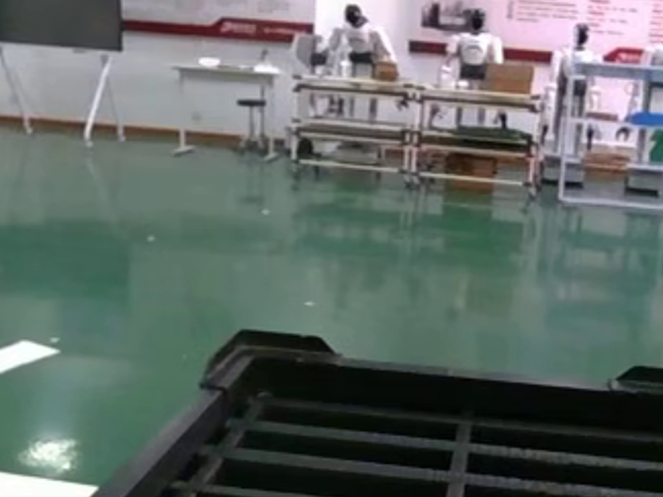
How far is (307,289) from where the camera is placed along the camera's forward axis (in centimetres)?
369.4

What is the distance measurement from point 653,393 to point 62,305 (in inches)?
124.76

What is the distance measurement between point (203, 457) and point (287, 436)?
54mm

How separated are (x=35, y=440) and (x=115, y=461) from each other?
0.848 feet

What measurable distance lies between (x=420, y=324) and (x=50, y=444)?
153.7 centimetres

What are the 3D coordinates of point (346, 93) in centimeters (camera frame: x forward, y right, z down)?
(611.9, 13.2, -114.9)

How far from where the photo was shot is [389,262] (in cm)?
416.2

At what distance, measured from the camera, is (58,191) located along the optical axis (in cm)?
561.2

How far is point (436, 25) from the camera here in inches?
249.63

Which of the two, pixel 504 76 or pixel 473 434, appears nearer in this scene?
pixel 473 434

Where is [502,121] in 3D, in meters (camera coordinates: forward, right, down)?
(5.898, 1.266, -0.938)

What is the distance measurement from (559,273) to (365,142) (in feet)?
8.308

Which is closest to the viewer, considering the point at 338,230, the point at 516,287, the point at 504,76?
the point at 516,287

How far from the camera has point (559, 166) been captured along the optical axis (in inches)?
230.44

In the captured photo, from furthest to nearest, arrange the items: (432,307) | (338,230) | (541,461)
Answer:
1. (338,230)
2. (432,307)
3. (541,461)

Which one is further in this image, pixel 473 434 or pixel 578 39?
pixel 578 39

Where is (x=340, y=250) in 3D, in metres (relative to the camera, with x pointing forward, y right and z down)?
(4.359, 0.059, 0.014)

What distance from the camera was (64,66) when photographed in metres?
7.171

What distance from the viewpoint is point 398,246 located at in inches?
177.10

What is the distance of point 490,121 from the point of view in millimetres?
5979

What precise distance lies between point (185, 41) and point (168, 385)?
189.21 inches

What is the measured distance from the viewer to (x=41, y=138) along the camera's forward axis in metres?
7.582

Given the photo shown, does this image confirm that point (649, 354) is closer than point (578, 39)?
Yes
